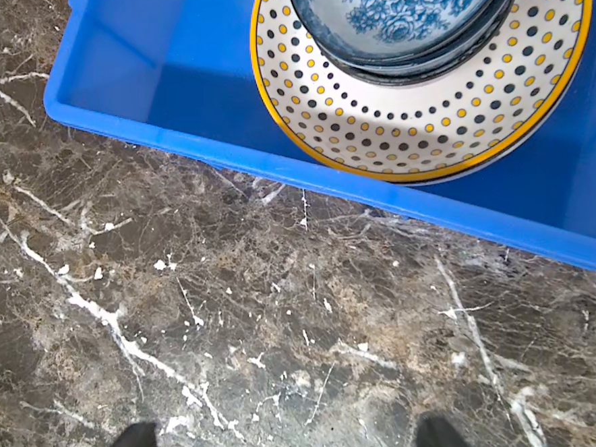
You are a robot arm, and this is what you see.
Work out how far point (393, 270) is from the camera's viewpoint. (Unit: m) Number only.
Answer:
0.322
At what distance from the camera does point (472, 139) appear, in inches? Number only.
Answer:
10.6
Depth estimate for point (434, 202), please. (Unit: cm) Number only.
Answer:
22.4
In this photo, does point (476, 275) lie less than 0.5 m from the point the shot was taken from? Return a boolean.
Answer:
True
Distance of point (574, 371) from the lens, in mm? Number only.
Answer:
285
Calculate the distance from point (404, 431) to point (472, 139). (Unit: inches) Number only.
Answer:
7.2
